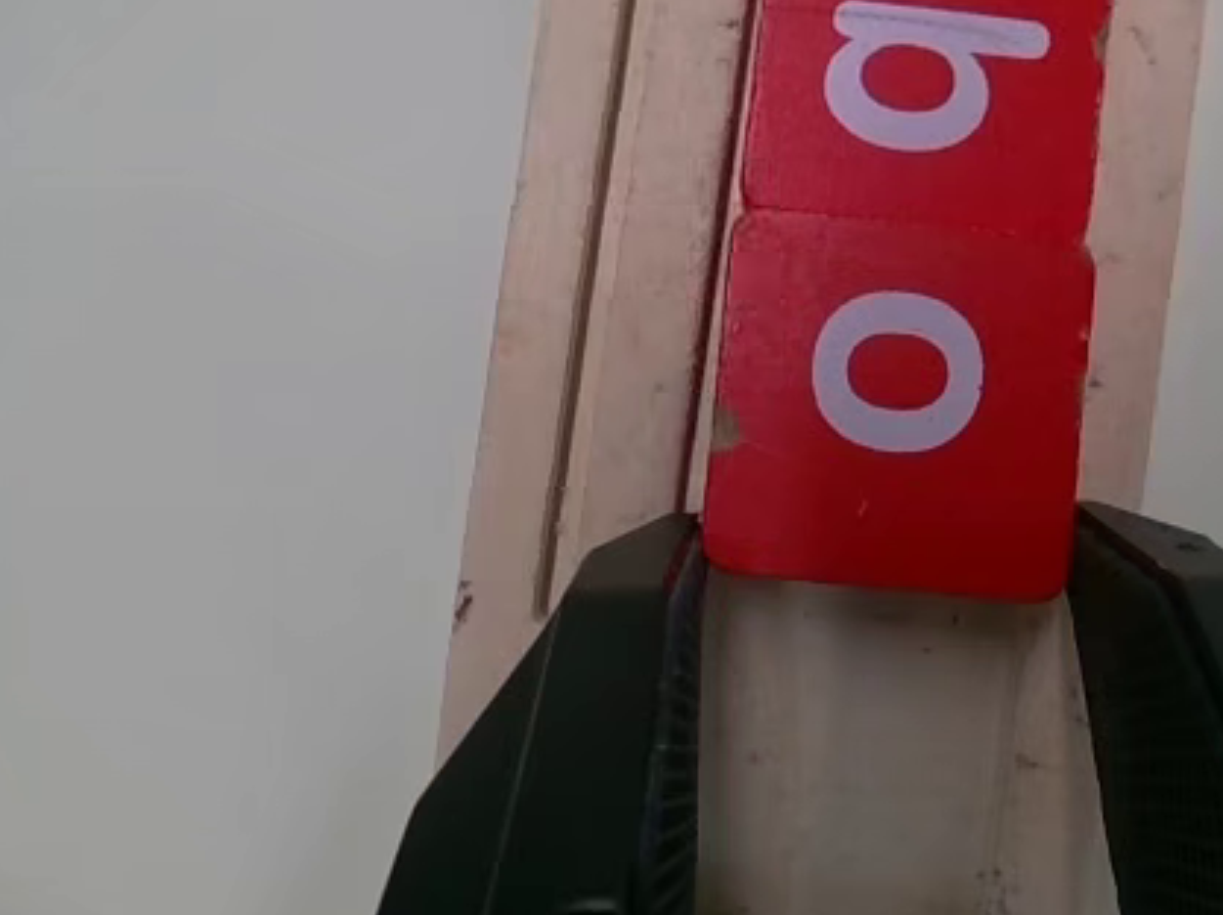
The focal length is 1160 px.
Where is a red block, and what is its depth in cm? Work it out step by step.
Position in the image: (901, 382)
Endpoints: (719, 388), (1078, 425)
Size in pixels = √((1078 − 719)² + (425 − 388)²) = 361 px
Actual size ≈ 2.9 cm
Distance from the camera = focal length × actual size / size in pixels = 1160 × 2.9 / 361 = 9.3 cm
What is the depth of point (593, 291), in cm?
11.4
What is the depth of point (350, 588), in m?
0.122
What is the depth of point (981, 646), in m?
0.100
